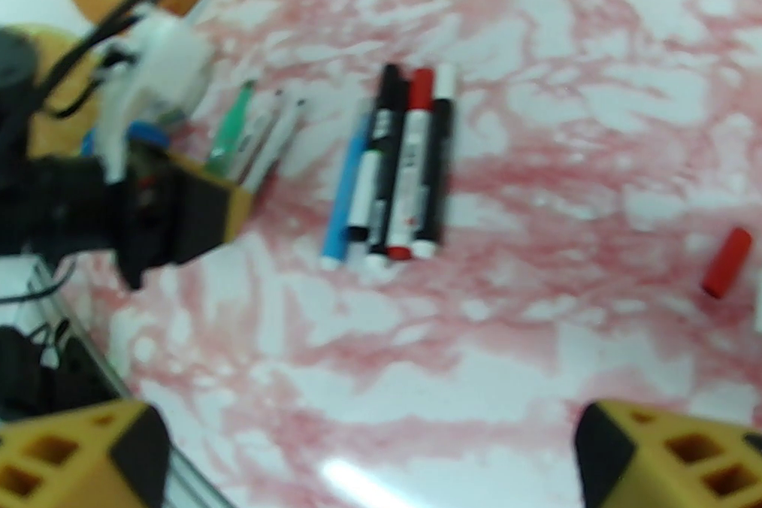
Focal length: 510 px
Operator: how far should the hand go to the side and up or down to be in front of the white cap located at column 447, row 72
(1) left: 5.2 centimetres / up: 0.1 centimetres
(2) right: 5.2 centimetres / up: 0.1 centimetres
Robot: 2
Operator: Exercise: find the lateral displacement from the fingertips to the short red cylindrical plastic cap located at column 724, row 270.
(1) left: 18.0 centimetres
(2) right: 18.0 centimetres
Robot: 2
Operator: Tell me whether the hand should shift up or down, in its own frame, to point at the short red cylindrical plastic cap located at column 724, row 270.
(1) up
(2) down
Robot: 2
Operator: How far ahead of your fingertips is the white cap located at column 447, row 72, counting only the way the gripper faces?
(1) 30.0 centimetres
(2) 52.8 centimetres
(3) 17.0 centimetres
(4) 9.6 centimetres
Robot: 1
